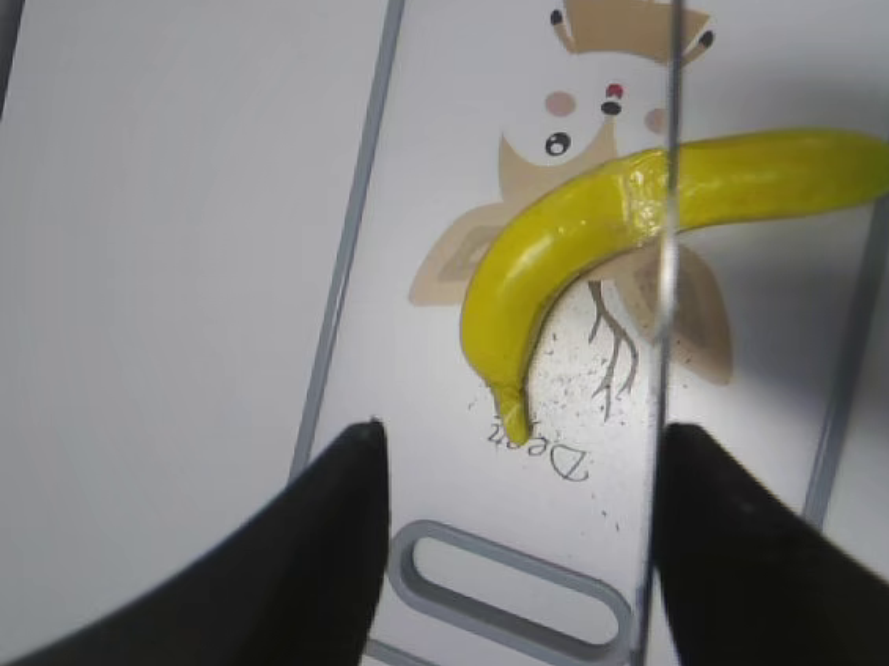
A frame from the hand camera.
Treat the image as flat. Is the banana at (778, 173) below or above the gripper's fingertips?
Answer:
Above
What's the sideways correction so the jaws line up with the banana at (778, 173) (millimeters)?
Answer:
Right: 90 mm
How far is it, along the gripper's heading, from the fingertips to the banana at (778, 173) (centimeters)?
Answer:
Roughly 16.4 cm
